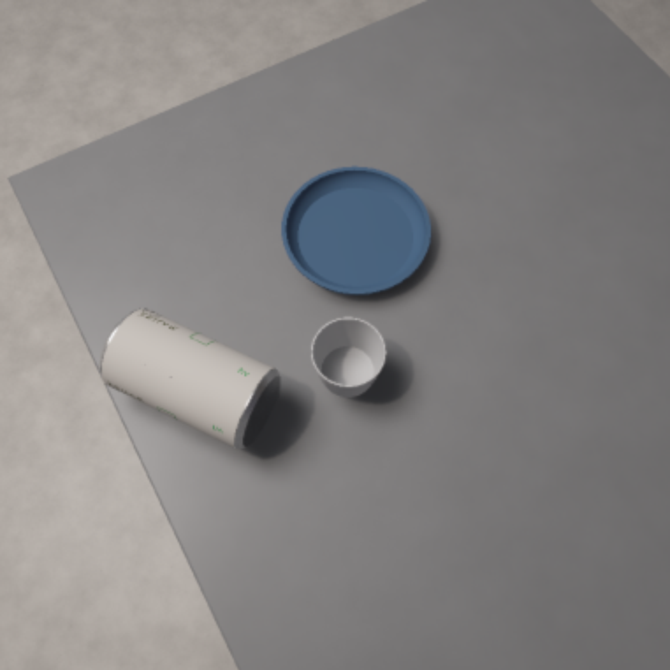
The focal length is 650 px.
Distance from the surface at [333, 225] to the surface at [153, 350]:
20.4 cm
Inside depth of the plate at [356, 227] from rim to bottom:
1.3 cm
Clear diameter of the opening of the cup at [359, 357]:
5.4 cm
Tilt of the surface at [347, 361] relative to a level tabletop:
0°
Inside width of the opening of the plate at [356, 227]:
12.2 cm
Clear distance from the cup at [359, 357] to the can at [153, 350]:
2.7 cm
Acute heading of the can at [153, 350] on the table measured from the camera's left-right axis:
26°
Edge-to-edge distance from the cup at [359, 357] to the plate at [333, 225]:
3.7 cm
